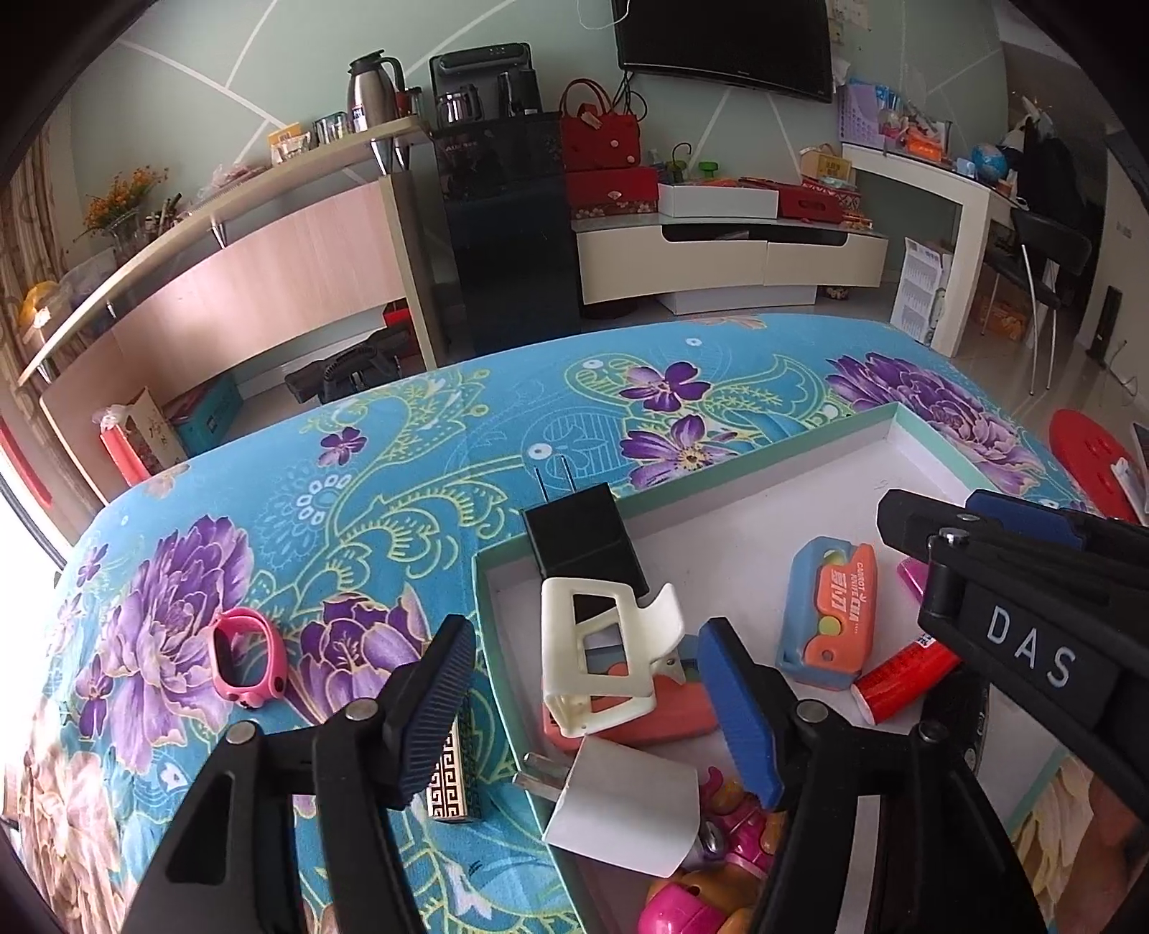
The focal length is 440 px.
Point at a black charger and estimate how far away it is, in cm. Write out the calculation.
Location: (586, 543)
Edges: (534, 552), (621, 518)
Size in pixels = √((621 - 534)² + (552 - 518)²) = 93 px
True size ≈ 3.8 cm
Distance from the camera = focal length · true size / size in pixels = 440 · 3.8 / 93 = 18.0 cm
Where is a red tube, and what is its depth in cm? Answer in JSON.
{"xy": [902, 680], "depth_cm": 12.8}
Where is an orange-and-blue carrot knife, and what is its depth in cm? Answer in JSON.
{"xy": [826, 618], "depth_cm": 16.0}
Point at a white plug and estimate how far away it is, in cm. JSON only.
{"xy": [625, 802], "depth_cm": 10.7}
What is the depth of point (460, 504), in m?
0.25
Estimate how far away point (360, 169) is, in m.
0.98
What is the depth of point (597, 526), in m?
0.18
